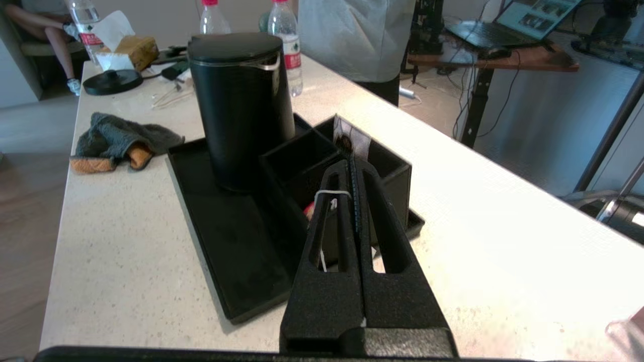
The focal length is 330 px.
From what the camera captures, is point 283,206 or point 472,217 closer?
point 283,206

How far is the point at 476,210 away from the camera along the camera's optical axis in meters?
0.416

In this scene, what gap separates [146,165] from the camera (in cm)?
54.1

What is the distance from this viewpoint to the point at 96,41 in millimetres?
917

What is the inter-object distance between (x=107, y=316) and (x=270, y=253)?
6.79 inches

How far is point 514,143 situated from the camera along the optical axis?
1485mm

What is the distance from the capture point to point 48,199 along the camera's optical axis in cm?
186.8

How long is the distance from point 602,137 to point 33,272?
2409 millimetres

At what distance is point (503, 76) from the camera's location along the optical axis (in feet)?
4.774

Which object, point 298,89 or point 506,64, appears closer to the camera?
point 298,89

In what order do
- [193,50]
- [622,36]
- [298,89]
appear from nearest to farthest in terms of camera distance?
1. [193,50]
2. [298,89]
3. [622,36]

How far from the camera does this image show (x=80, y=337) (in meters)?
0.306

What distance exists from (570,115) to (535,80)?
200mm

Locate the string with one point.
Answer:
(332, 192)

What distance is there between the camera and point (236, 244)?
386 millimetres

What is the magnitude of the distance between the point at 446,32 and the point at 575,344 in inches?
47.28

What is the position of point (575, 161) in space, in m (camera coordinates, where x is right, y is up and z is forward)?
(1.003, 0.083, 1.273)

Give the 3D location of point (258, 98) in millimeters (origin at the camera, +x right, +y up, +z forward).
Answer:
(-78, 102, 393)
